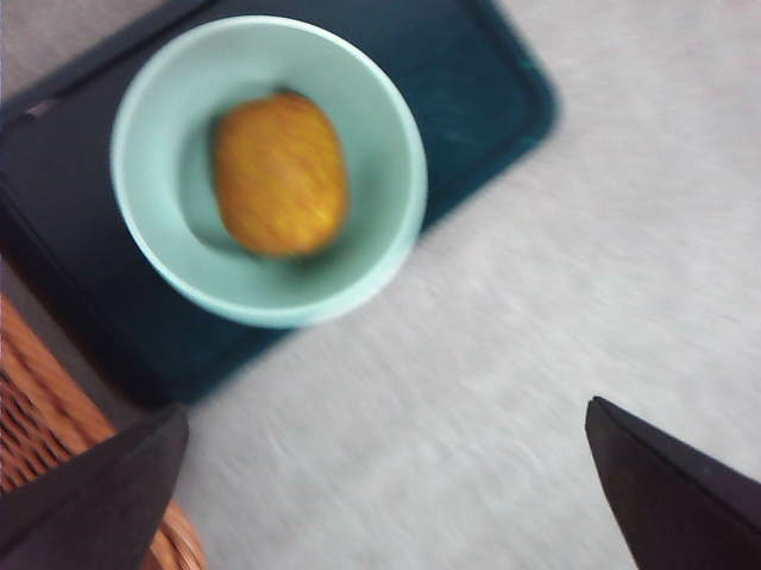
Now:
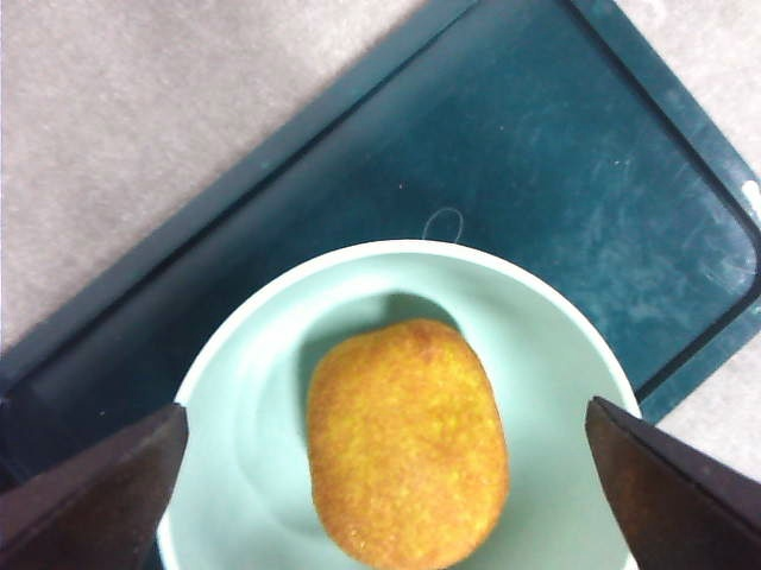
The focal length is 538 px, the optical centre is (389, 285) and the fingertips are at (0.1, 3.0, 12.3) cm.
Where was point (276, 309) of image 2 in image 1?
[197, 75]
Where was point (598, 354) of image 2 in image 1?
[396, 106]
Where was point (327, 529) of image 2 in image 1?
[227, 224]
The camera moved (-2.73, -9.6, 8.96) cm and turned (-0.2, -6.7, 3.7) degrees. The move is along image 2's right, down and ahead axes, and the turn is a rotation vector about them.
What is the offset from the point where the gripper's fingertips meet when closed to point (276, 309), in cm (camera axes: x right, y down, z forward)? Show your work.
Same point in image 1: (197, 75)
Lens distortion: small
Without the rotation = (197, 75) rotated by (0.2, 6.7, -3.7) degrees = (253, 91)
Shift in y = 91 − 309 = -218 px
Pixels from centre = 91 − 285 = -194 px
Depth = (focal length × move down − pixels from centre × move ahead) / shift = (538 × (-9.6) − (-194) × 8.96) / (-218) = (-5164.8 − (-1738.24)) / (-218) = -3426.56 / (-218) = 15.7 cm
Right of the camera = (x − centre x) × depth / focal length = (276 − 389) × 15.7 / 538 = -3.3 cm
Down from the camera = (y − centre y) × depth / focal length = (309 − 285) × 15.7 / 538 = 0.7 cm
From the fingertips = (right, down, depth) − fingertips = (-3.3, 0.7, 15.7) − (0.1, 3.0, 12.3) = (-3.4, -2.3, 3.4) cm
Between the fingers? no
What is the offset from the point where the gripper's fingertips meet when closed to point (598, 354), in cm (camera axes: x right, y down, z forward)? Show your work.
Same point in image 1: (396, 106)
Lens distortion: small
Without the rotation = (396, 106) rotated by (0.2, 6.7, -3.7) degrees = (448, 101)
Shift in y = 101 − 354 = -253 px
Pixels from centre = 101 − 285 = -184 px
Depth = (focal length × move down − pixels from centre × move ahead) / shift = (538 × (-9.6) − (-184) × 8.96) / (-253) = (-5164.8 − (-1648.64)) / (-253) = -3516.16 / (-253) = 13.9 cm
Right of the camera = (x − centre x) × depth / focal length = (598 − 389) × 13.9 / 538 = 5.4 cm
Down from the camera = (y − centre y) × depth / focal length = (354 − 285) × 13.9 / 538 = 1.8 cm
From the fingertips = (right, down, depth) − fingertips = (5.4, 1.8, 13.9) − (0.1, 3.0, 12.3) = (5.3, -1.2, 1.6) cm
Between the fingers? no
